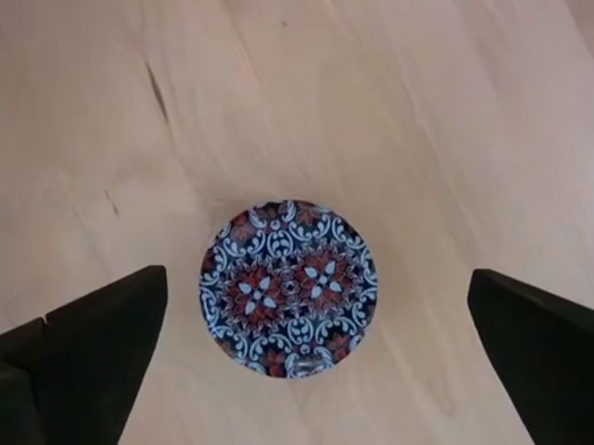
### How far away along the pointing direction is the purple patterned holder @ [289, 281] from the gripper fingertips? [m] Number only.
0.033

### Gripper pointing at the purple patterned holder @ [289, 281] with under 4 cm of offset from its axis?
Yes

